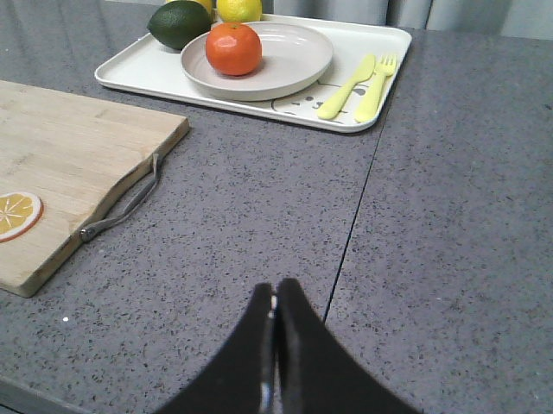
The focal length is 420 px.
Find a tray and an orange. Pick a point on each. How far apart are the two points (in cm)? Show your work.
Tray: at (147, 68), depth ≈ 58.6 cm
Orange: at (233, 43), depth ≈ 51.4 cm
Offset in the image plane ≈ 12.5 cm
Depth offset = 58.6 - 51.4 = 7.2 cm
Straight-line distance = √(offset in the image plane² + depth offset²) = √(12.5² + 7.2²) = 14.4 cm
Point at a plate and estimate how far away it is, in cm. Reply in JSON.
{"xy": [298, 52], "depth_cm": 59.7}
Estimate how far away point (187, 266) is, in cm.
34.1
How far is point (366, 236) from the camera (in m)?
0.354
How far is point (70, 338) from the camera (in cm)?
30.0
